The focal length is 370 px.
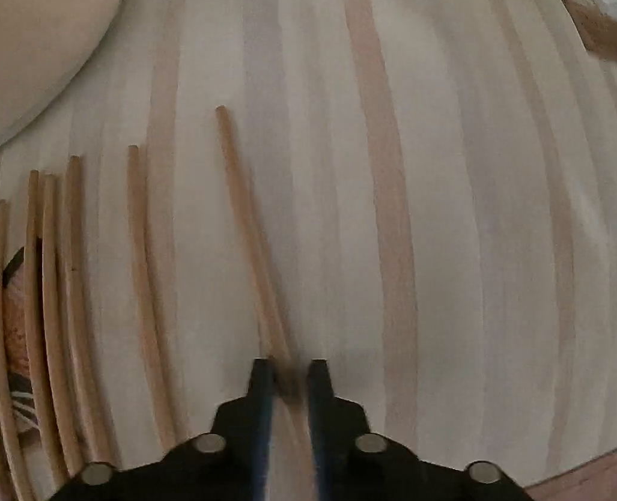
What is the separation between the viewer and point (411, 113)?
0.139 m

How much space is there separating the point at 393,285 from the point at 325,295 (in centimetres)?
2.5

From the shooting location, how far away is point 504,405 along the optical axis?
13.1 cm

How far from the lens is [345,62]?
0.457ft

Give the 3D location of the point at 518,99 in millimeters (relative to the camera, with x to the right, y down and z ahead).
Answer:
(98, -71, 143)

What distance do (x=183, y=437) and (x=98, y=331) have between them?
53mm

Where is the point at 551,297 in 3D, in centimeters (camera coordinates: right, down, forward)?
(10.6, 1.8, 13.6)

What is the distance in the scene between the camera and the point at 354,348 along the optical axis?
0.428ft

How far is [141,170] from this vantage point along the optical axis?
0.133 m

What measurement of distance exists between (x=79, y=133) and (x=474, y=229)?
0.554 feet

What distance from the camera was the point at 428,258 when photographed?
134mm

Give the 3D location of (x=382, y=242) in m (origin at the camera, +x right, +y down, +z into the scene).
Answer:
(0.027, -0.003, 0.134)

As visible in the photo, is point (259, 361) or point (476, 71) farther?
point (476, 71)

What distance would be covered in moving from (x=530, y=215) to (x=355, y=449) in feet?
0.399

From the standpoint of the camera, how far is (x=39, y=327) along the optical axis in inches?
4.87

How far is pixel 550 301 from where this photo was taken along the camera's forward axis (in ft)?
0.446

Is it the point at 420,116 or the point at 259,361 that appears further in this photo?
the point at 420,116

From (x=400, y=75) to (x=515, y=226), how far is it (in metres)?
0.078

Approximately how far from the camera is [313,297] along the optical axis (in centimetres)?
13.1

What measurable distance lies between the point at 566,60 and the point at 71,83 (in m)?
0.252
